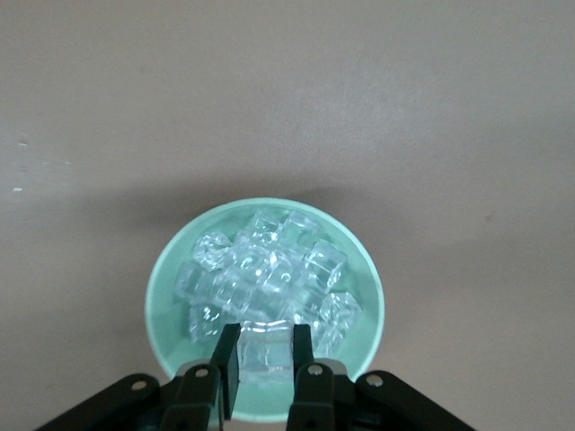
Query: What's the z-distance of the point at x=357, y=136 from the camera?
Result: That's 0.232m.
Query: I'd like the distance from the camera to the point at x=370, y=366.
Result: I'd estimate 0.260m.
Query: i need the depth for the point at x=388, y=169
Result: Close to 0.235m.
